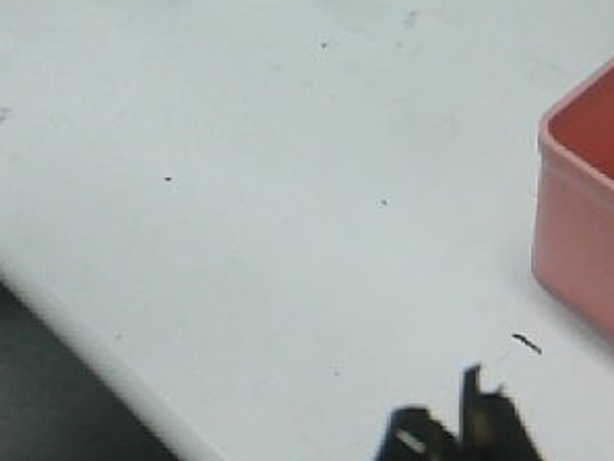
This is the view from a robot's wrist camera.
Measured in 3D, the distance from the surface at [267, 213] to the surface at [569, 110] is 16.2 centimeters.
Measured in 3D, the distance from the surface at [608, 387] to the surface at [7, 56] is 35.4 centimeters.
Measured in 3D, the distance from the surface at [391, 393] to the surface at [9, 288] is 18.4 centimeters.
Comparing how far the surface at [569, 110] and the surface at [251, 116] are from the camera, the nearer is the surface at [569, 110].
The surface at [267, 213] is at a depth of 50.1 centimeters.
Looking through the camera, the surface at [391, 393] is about 44.4 centimeters away.
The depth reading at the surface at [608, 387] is 44.0 centimeters.
